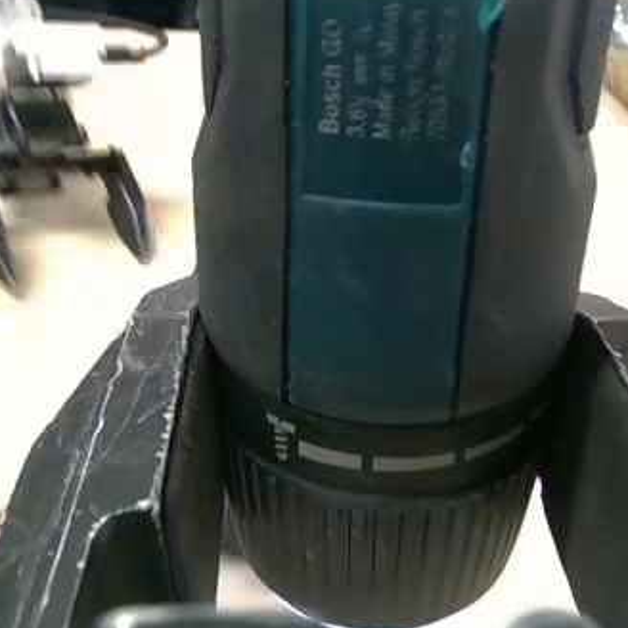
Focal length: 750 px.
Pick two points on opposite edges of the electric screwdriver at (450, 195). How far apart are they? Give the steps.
Actual size ≈ 3.5 cm
Edge pixels: (196, 195), (592, 195)
Size in pixels = 592 - 196 = 396 px
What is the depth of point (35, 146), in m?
0.41
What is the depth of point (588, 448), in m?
0.07
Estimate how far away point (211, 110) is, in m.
0.07
